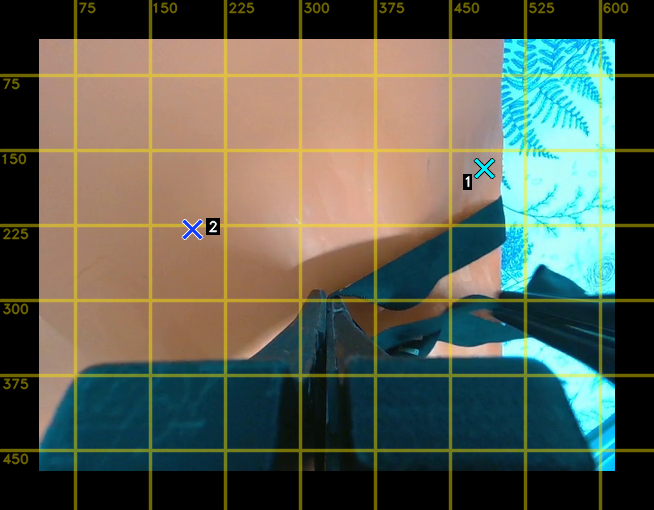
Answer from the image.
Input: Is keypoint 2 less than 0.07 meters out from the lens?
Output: no
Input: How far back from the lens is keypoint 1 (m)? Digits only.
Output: 0.196
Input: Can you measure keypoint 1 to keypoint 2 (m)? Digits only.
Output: 0.158
